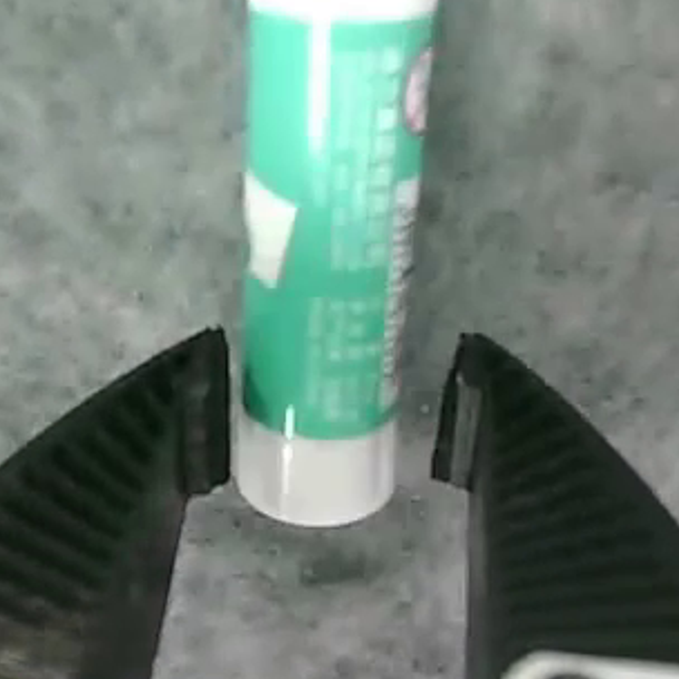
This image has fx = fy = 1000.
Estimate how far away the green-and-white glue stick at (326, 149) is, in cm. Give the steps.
True span: about 1.9 cm
Endpoints: (244, 146), (420, 154)
Span in the image = sqrt((420 - 244)^2 + (154 - 146)^2) = 176 px
Depth = focal length * true span / span in the image = 1000 * 1.9 / 176 = 10.8 cm
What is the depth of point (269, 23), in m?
0.099
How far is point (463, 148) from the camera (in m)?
0.124
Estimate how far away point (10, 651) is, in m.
0.078
